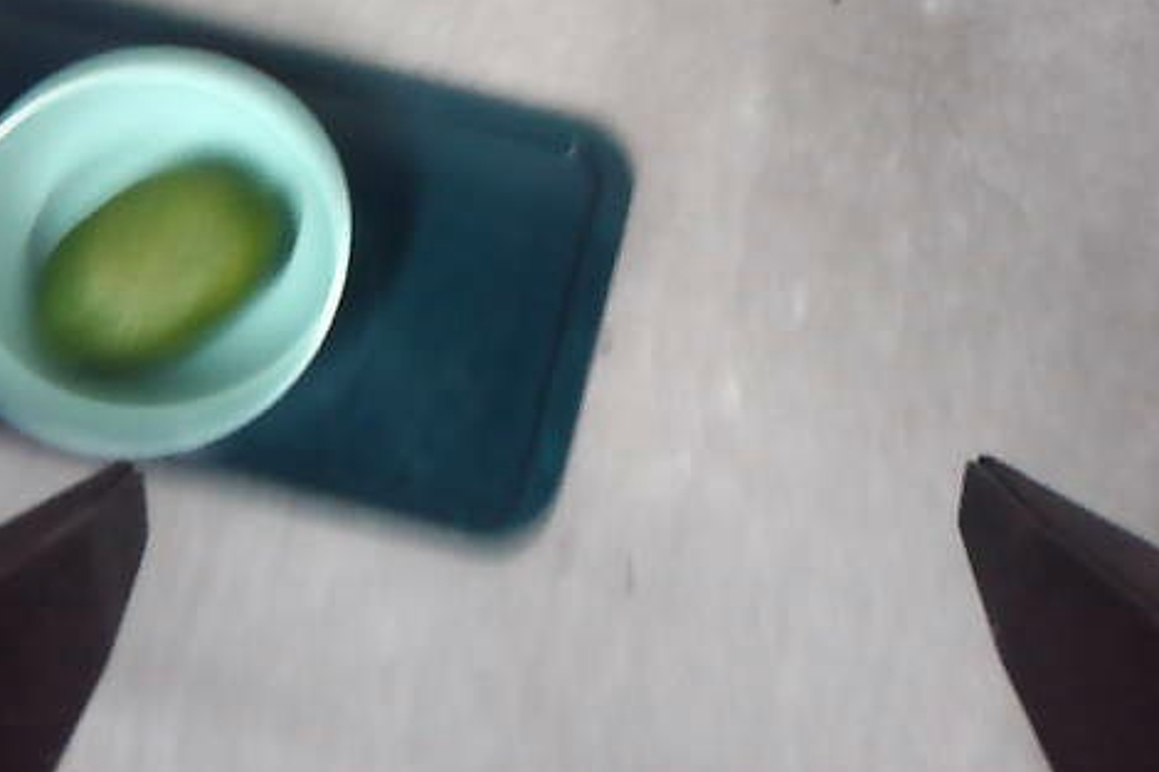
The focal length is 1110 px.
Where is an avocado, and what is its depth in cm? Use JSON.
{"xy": [166, 265], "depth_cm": 34.5}
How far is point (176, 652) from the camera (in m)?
0.38
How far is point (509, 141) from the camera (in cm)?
42.1
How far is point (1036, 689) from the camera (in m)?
0.11
